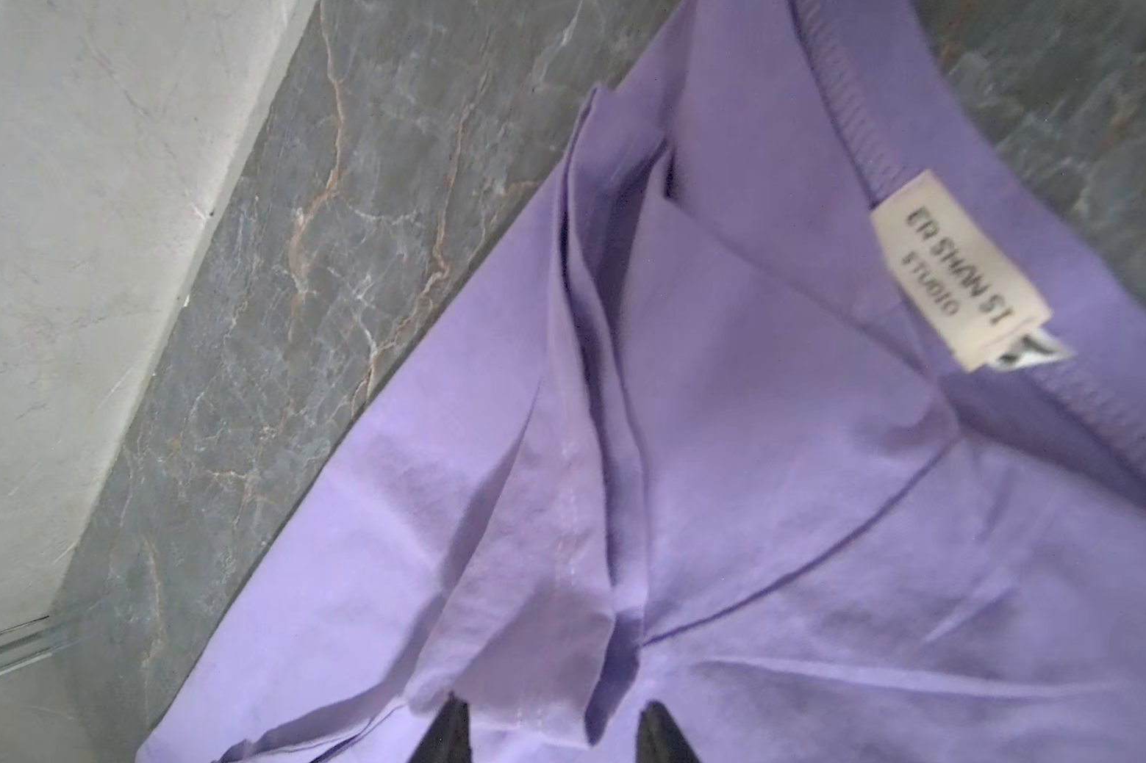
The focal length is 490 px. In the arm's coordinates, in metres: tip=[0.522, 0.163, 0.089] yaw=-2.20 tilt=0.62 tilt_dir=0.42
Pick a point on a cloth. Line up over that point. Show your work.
Cloth: pixel (680, 484)
Spot straight below the gripper: (660, 586)
Offset right in the picture ≈ 0.005 m
Offset up in the picture ≈ 0.031 m
Picture right, in the arm's axes = (cos(yaw), sin(yaw)) = (cos(-2.20), sin(-2.20)) = (-0.589, -0.808)
Picture up, in the arm's axes = (-sin(yaw), cos(yaw)) = (0.808, -0.589)
Move = offset right × picture right + offset up × picture up = 0.005 × (-0.589, -0.808) + 0.031 × (0.808, -0.589) = (0.022, -0.022) m
New position = tip + move = (0.522, 0.163) + (0.022, -0.022) = (0.544, 0.141) m
Length of the move = √(0.022² + (-0.022)²) = 0.031 m
Lined up to begin with (within 0.02 m)? 0.031 ≥ 0.02, so no
